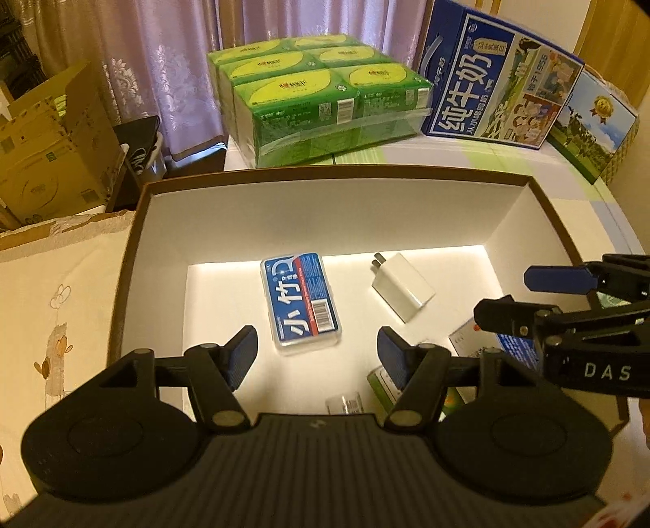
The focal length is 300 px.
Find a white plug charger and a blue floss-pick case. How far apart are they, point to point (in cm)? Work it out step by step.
White plug charger: at (402, 291), depth ≈ 25.3 cm
Blue floss-pick case: at (302, 303), depth ≈ 24.6 cm
Difference in the image plane ≈ 8.6 cm
Depth difference = 25.3 - 24.6 = 0.7 cm
Straight-line distance = √(difference in the image plane² + depth difference²) = √(8.6² + 0.7²) = 8.6 cm
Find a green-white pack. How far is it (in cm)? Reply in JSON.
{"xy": [382, 386], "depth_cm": 23.1}
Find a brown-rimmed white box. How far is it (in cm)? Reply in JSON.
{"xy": [341, 175], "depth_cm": 21.9}
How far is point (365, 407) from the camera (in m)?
0.233
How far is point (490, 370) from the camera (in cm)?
7.3
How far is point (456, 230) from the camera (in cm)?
29.6
